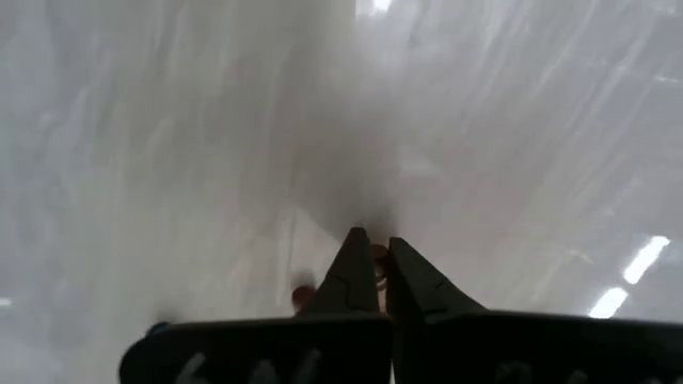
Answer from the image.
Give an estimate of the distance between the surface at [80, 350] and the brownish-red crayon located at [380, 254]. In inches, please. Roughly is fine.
About 3 in.
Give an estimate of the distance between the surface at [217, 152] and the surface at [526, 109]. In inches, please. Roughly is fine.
About 3 in.
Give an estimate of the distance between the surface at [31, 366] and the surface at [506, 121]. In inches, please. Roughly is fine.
About 5 in.
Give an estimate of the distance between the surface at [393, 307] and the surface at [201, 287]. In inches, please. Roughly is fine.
About 2 in.
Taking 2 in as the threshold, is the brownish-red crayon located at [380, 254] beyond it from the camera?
Yes.
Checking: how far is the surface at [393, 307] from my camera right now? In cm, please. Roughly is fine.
The surface at [393, 307] sits about 8 cm away.
